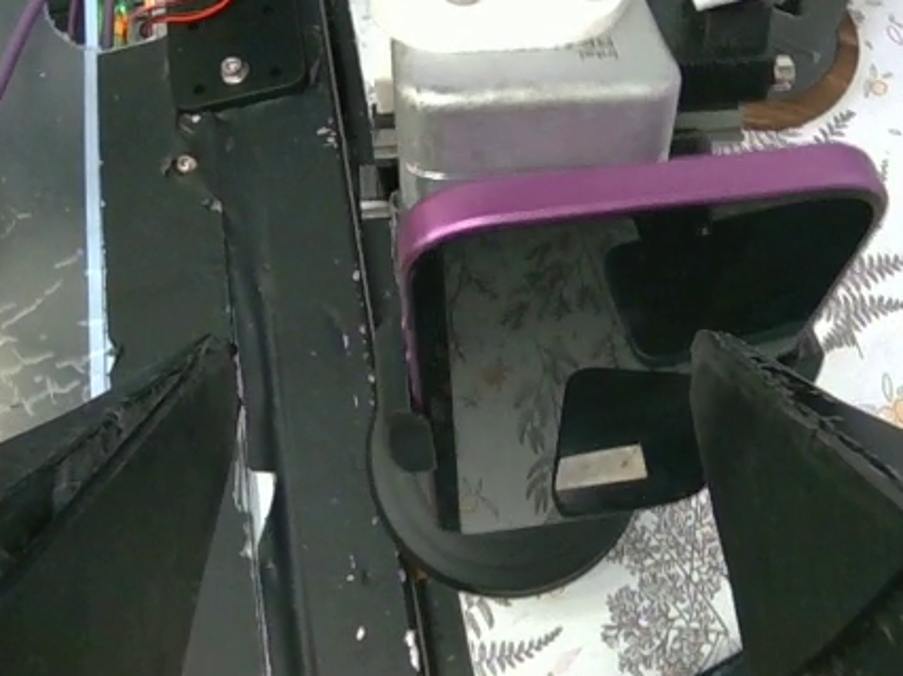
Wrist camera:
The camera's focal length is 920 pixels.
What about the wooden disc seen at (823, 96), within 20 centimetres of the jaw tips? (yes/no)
No.
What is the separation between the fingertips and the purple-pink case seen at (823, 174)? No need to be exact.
Around 6 centimetres.
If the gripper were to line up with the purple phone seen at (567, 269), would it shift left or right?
Right.
